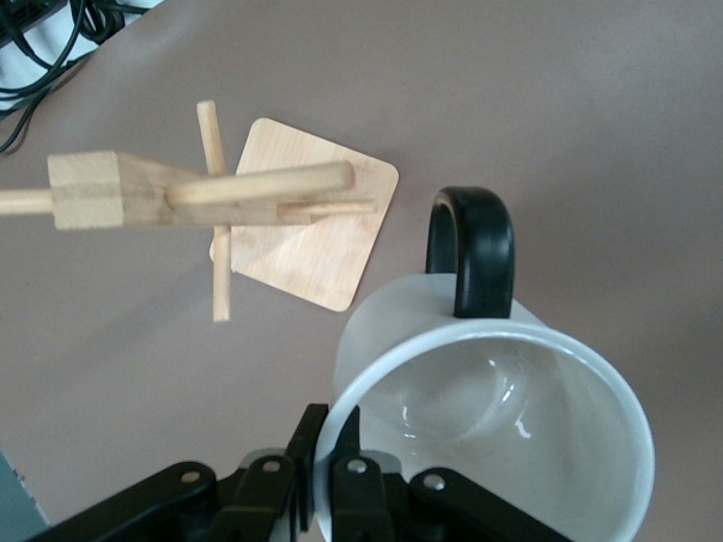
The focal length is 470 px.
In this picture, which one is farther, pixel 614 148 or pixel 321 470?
pixel 614 148

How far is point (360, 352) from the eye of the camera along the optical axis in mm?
151

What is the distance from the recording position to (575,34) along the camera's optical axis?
45.2cm

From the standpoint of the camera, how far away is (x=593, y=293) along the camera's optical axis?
47.3 centimetres

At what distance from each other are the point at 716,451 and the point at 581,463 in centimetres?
44.1

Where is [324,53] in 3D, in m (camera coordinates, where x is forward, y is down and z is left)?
(0.475, -0.224, 0.038)

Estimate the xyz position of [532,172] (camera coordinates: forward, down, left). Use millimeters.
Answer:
(468, -99, -172)

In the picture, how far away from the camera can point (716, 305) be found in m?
0.463

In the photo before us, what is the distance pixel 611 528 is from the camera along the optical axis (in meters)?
0.143

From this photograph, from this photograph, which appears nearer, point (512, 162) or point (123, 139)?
point (512, 162)

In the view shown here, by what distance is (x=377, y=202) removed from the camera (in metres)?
0.474

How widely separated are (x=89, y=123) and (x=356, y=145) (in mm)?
297

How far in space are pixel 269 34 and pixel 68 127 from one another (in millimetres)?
247

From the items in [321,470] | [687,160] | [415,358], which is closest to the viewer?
[321,470]

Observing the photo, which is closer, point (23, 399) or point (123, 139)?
point (123, 139)

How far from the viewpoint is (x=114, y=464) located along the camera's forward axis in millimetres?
540

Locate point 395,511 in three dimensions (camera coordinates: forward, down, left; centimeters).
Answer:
(10.8, 5.6, -0.8)

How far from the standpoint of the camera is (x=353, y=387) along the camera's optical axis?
128mm

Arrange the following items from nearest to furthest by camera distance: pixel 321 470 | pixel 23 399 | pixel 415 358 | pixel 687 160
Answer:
pixel 321 470, pixel 415 358, pixel 687 160, pixel 23 399

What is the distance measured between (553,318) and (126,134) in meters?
0.497

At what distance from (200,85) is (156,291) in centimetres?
22.9

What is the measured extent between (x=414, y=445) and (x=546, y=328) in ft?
0.347

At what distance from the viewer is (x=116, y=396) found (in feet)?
1.745
